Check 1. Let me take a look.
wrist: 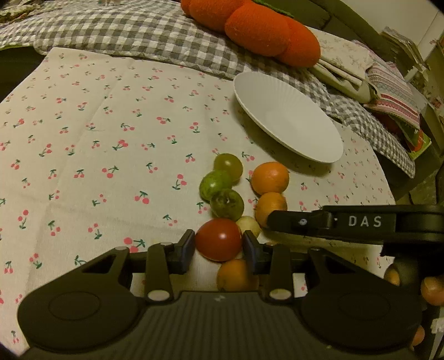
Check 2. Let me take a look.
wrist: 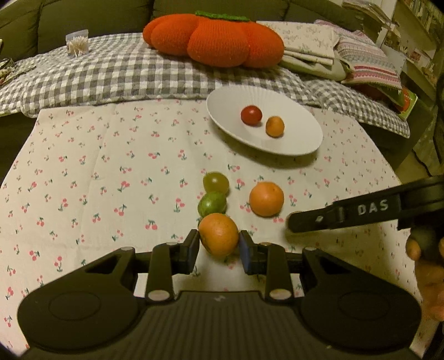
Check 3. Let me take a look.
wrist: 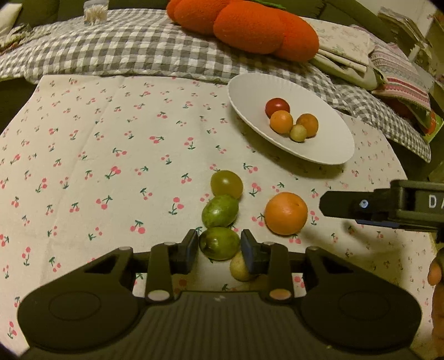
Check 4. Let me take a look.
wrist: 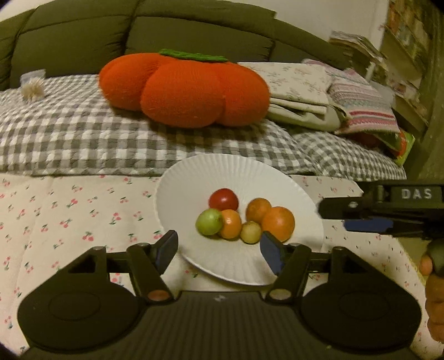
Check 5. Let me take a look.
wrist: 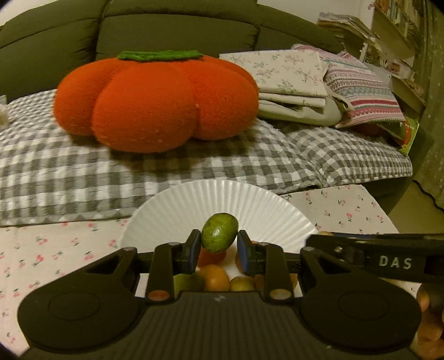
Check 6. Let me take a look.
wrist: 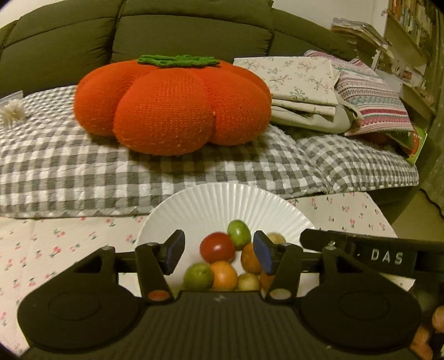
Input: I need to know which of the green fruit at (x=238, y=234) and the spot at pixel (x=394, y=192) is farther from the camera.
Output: the spot at pixel (x=394, y=192)
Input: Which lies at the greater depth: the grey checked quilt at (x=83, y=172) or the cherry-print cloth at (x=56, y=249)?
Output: the grey checked quilt
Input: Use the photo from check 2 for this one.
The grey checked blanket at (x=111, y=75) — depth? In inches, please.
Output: 13.2 inches
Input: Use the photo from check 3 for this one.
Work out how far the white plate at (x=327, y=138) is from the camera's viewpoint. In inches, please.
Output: 11.4 inches
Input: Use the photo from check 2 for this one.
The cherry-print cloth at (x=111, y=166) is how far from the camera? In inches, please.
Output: 10.2 inches
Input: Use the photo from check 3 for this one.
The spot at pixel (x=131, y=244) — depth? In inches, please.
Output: 6.2 inches
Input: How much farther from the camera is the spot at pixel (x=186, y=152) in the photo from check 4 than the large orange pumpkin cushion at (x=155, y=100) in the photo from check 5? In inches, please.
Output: 4.4 inches
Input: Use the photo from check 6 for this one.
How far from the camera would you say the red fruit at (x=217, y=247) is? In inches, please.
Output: 8.3 inches
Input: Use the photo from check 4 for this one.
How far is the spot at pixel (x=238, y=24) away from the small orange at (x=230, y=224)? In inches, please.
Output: 31.7 inches
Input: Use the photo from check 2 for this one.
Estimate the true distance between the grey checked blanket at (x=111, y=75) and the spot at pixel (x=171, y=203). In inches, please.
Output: 12.2 inches
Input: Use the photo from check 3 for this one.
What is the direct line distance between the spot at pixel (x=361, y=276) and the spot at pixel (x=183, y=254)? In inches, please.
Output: 3.4 inches
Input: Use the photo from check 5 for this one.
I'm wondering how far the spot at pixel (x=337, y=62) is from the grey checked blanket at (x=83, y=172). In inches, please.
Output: 27.3 inches
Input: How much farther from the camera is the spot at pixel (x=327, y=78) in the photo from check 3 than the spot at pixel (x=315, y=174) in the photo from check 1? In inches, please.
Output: 5.5 inches
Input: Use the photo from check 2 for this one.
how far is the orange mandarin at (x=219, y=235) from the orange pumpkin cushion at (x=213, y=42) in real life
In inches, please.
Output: 14.5 inches
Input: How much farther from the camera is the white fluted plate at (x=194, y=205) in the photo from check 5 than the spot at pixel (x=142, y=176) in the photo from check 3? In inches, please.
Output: 1.5 inches
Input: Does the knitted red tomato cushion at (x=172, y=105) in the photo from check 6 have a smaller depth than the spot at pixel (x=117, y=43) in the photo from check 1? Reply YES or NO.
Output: YES
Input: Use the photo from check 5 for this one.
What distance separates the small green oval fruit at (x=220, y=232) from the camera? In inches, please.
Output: 5.7 inches
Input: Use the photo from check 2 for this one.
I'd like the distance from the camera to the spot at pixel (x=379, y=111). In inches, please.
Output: 21.2 inches
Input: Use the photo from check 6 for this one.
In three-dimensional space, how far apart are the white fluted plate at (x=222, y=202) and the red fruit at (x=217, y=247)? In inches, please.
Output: 2.7 inches
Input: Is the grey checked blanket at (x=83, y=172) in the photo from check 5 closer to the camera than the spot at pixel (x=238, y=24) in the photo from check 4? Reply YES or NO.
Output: YES
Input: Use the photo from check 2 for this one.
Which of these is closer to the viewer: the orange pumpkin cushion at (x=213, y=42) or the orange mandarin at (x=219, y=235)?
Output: the orange mandarin
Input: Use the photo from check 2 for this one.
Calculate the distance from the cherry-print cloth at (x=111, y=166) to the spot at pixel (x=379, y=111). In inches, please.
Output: 31.8 inches
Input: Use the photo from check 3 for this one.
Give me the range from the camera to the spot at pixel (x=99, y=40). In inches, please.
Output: 10.5 inches
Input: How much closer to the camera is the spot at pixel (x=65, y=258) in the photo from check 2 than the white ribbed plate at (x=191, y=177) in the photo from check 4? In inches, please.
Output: 4.3 inches
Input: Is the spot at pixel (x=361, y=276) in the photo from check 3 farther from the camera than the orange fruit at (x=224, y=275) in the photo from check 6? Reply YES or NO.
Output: NO
